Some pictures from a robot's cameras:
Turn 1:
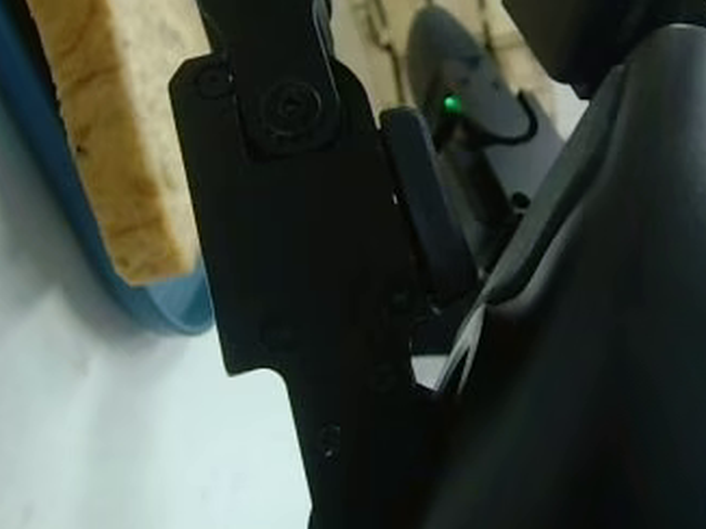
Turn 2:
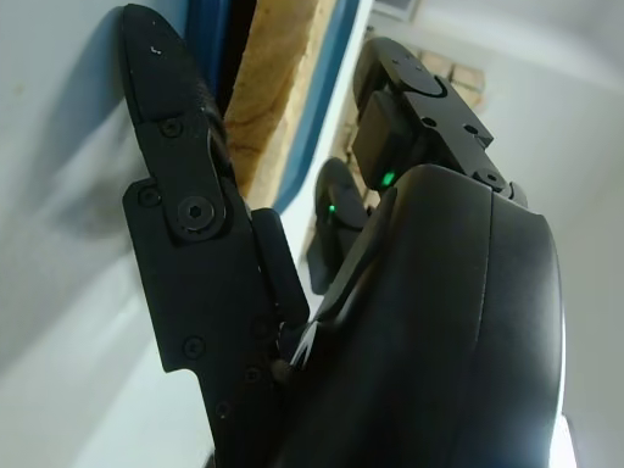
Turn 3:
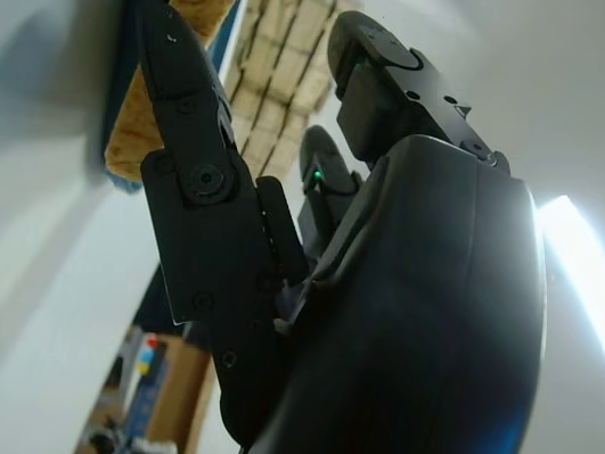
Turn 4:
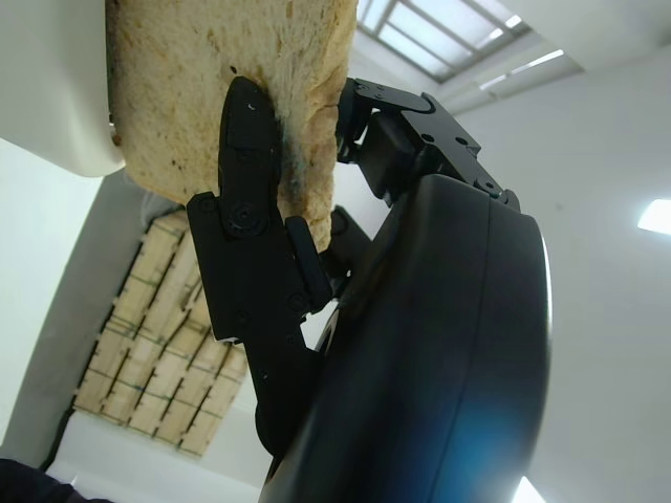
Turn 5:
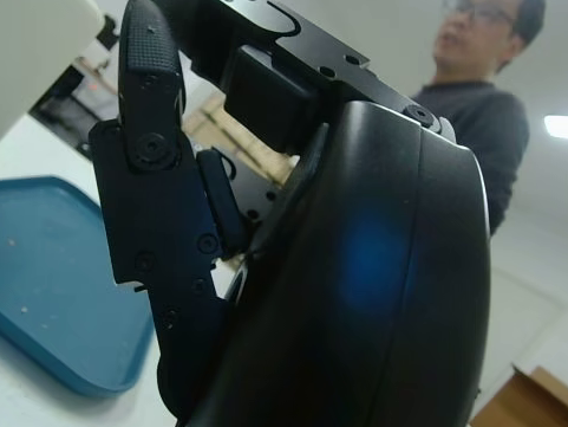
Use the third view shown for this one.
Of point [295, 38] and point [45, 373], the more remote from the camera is point [295, 38].
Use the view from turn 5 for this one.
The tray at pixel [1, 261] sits 211 mm from the camera.
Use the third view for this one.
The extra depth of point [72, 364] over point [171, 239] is 193 mm.
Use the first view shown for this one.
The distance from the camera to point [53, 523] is 159 mm.
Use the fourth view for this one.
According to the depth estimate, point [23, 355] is 485 mm from the camera.
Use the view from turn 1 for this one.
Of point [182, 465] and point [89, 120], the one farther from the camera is point [182, 465].
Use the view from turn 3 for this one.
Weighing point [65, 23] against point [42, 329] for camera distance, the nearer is point [65, 23].
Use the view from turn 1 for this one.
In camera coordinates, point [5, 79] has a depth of 154 mm.
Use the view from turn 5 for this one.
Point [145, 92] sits 72 mm from the camera.
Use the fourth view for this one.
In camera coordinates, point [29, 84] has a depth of 107 mm.
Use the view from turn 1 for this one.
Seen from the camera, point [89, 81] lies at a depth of 147 mm.
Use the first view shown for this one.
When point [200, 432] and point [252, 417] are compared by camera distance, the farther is point [252, 417].
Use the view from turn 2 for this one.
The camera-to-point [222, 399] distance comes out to 71 mm.
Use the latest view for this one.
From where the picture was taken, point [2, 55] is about 207 mm away.
